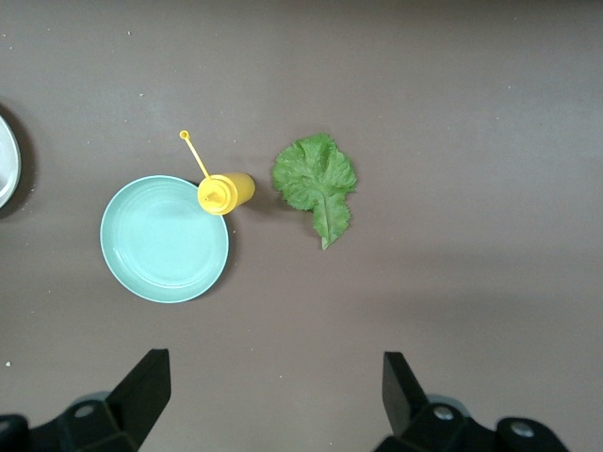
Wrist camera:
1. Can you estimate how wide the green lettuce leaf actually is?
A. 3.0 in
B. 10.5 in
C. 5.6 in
C. 5.6 in
